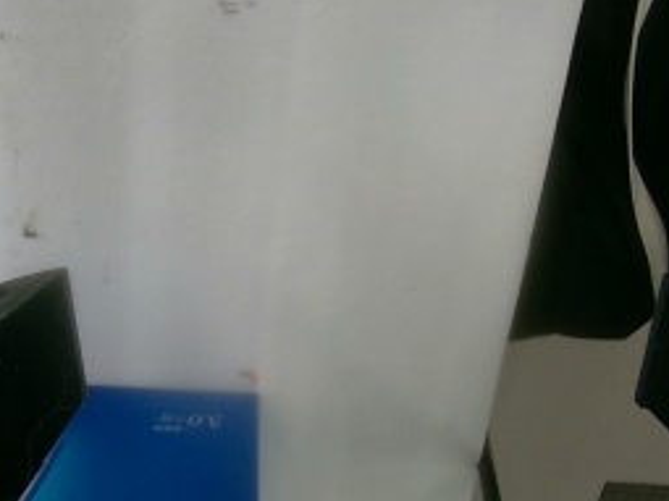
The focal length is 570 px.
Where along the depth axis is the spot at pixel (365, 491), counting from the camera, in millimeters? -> approx. 351 millimeters
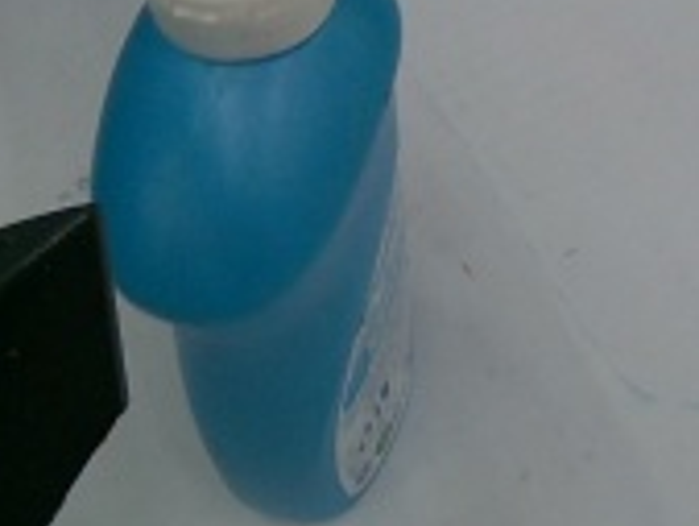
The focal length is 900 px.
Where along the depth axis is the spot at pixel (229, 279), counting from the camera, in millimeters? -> approx. 161 millimeters
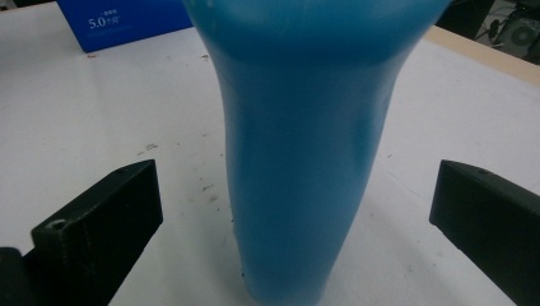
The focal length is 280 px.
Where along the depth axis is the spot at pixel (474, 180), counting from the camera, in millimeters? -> approx. 77 millimeters
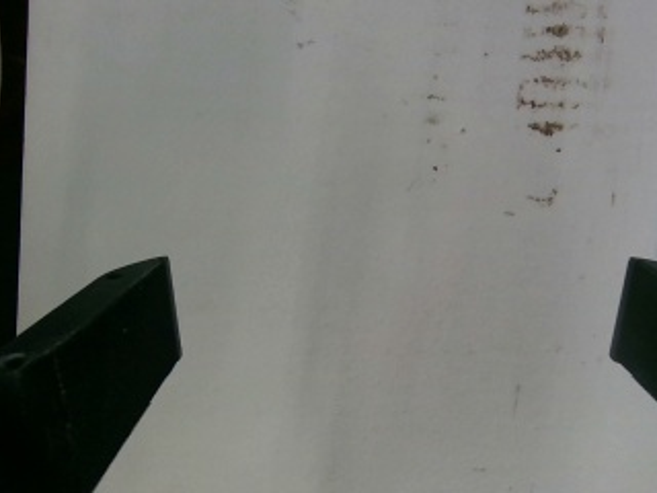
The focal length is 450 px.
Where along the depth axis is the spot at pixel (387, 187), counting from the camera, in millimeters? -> approx. 206 millimeters
